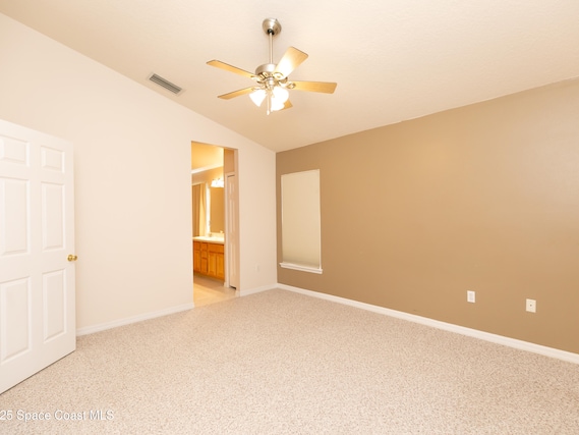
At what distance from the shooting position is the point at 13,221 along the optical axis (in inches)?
95.6

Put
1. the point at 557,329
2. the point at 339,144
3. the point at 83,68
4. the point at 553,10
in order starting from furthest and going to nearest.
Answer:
the point at 339,144 → the point at 83,68 → the point at 557,329 → the point at 553,10

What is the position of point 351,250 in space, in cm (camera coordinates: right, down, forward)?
(92, 48, 432)

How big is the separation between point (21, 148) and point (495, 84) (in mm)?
4231

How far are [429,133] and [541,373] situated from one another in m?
2.55

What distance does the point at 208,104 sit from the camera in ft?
13.4

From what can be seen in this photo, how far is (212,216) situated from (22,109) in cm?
427

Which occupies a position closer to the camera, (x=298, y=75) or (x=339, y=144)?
(x=298, y=75)

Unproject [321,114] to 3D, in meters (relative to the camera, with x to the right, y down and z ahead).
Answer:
(0.42, -1.35, 3.87)

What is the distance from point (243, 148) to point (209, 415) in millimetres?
3882

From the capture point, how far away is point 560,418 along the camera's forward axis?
1834 mm

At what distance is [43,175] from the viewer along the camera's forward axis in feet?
8.81

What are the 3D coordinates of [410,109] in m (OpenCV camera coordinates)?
(1.42, -1.27, 3.41)

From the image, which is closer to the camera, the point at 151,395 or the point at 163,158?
the point at 151,395

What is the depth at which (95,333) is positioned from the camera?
11.4ft

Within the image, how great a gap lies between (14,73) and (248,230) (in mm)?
3318

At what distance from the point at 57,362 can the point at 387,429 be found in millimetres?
2900

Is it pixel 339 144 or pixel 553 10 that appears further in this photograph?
pixel 339 144

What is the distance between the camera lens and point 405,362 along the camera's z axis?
8.59ft

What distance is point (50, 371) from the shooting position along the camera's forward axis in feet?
8.64

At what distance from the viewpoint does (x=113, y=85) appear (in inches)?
146

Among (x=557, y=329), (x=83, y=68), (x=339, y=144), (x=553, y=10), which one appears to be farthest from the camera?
(x=339, y=144)

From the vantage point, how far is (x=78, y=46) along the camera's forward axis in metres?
3.37
